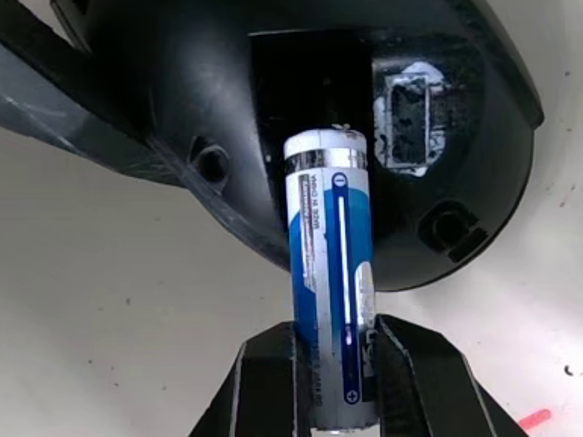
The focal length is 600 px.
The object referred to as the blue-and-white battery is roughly 4.6cm long.
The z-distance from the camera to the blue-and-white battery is 9.2cm.
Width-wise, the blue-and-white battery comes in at 1.2cm.
